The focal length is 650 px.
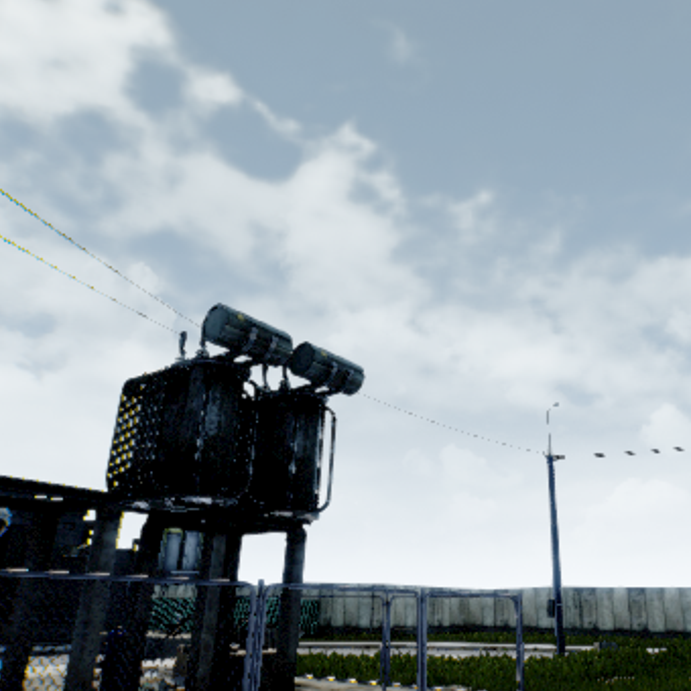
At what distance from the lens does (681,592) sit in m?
41.5

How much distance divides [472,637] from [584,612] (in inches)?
418

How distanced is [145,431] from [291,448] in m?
3.05

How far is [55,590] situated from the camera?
36.4 m

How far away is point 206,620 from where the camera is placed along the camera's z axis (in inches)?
483

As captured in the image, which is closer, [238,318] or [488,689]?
[238,318]

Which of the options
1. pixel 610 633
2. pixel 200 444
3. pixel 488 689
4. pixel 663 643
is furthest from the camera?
pixel 610 633

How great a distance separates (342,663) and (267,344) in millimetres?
12114

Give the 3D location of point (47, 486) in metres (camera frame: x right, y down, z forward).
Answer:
(-4.64, 2.31, 10.95)

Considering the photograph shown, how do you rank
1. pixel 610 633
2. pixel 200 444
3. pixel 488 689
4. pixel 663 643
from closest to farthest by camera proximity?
pixel 200 444, pixel 488 689, pixel 663 643, pixel 610 633

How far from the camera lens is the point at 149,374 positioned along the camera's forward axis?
1405 cm

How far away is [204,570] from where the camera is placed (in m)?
12.7

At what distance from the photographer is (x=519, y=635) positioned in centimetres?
1345

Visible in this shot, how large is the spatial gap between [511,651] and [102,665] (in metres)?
25.6

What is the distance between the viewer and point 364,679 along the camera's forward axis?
17.3 metres

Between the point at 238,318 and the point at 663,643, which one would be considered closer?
the point at 238,318

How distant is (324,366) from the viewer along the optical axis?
15.0 m

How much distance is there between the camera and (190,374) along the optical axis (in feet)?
45.8

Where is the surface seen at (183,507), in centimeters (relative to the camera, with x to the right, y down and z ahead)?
(-326, 343, 1392)

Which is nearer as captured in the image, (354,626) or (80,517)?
(80,517)

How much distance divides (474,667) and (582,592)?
33.8m

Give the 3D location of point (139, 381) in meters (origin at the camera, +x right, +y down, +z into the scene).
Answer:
(-4.23, 0.83, 14.31)

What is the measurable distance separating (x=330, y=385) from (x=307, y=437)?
4.36 feet
